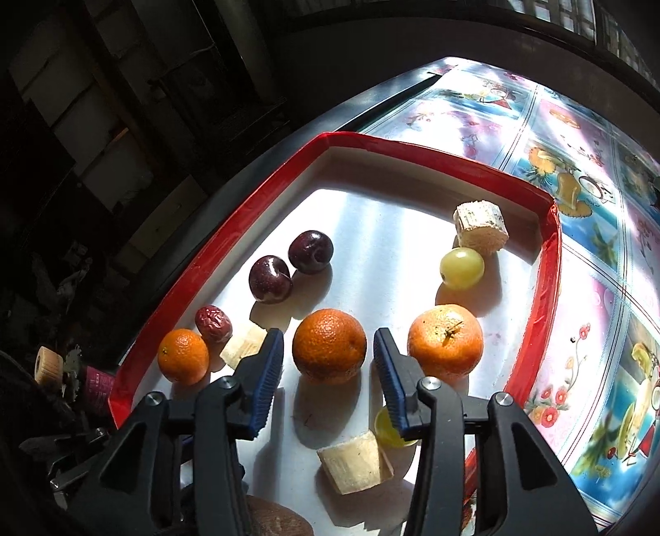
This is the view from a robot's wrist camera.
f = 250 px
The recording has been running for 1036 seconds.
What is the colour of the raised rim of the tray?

The rim of the tray is red.

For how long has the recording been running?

1036 seconds.

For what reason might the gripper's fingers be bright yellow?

They are dark grey, not yellow.

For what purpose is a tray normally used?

A tray is normally used for holding, carrying or serving items such as food.

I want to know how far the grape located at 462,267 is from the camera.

about 117 mm

